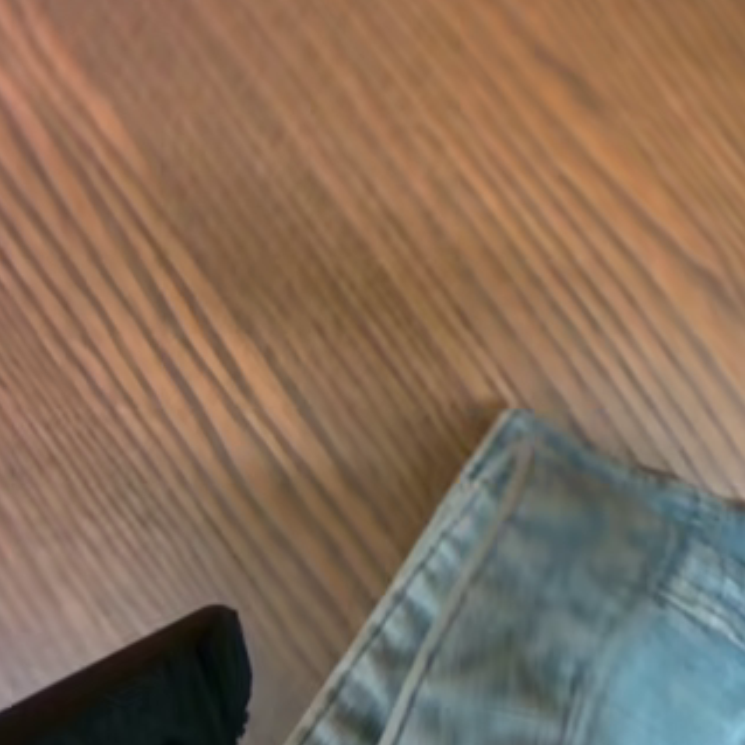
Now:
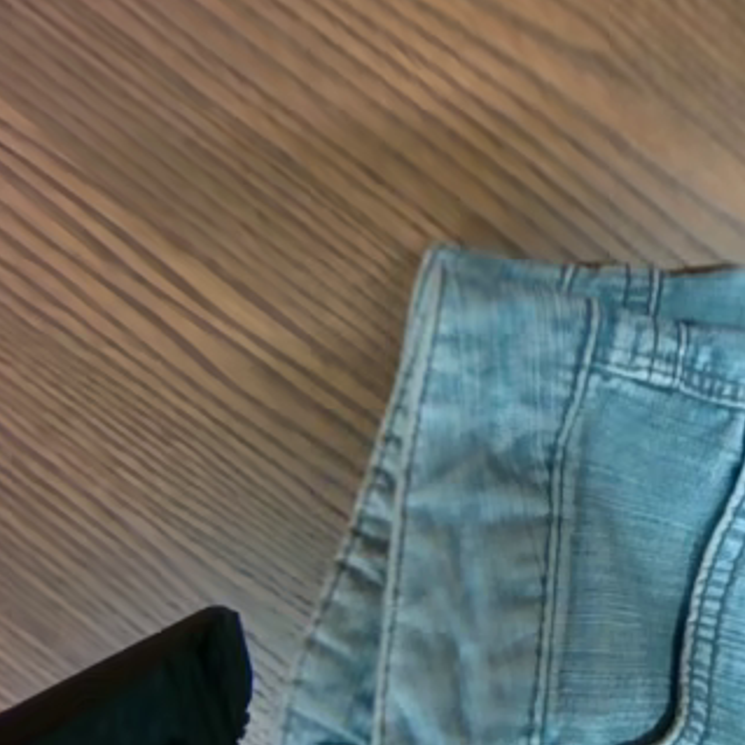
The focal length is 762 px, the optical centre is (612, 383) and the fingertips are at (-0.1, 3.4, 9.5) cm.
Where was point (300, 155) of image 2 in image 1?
[398, 276]
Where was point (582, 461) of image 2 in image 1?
[606, 686]
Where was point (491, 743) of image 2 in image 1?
out of view
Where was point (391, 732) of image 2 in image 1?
out of view
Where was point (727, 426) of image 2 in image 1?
out of view
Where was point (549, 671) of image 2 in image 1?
out of view
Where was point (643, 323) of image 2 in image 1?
[710, 557]
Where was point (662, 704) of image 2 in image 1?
out of view
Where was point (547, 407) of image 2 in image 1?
[594, 621]
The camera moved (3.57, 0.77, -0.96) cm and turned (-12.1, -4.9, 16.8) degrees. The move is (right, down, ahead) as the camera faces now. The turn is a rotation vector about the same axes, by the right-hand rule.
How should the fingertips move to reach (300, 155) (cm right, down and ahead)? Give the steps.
Match in image 1: (398, 276)
Lens distortion: small
Corrected for the turn = (398, 276) rotated by (12.1, 4.9, -16.8) degrees = (412, 171)
Shift in x = 412 - 300 = 112 px
Pixels from centre = 412 - 612 = -200 px
Depth = (focal length · move right - pixels from centre · move ahead) / shift = (762 · 3.57 - (-200) · (-0.96)) / 112 = (2720.34 - 192) / 112 = 2528.34 / 112 = 22.6 cm
Right of the camera = (x - centre x) · depth / focal length = (300 - 612) · 22.6 / 762 = -9.3 cm
Down from the camera = (y - centre y) · depth / focal length = (155 - 383) · 22.6 / 762 = -6.8 cm
From the fingertips = (right, down, depth) - fingertips = (-9.3, -6.8, 22.6) - (-0.1, 3.4, 9.5) = (-9.2, -10.2, 13.1) cm
Between the fingers? no
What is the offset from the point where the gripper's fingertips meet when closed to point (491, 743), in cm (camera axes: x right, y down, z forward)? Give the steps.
Match in image 1: out of view, so can't triangulate
Estimated depth ≈ 21.7 cm
Right of the camera ≈ -3.5 cm
Down from the camera ≈ 10.4 cm
From the fingertips = (right, down, depth) - fingertips = (-3.5, 10.4, 21.7) - (-0.1, 3.4, 9.5) = (-3.4, 7.0, 12.2) cm
Between the fingers? no
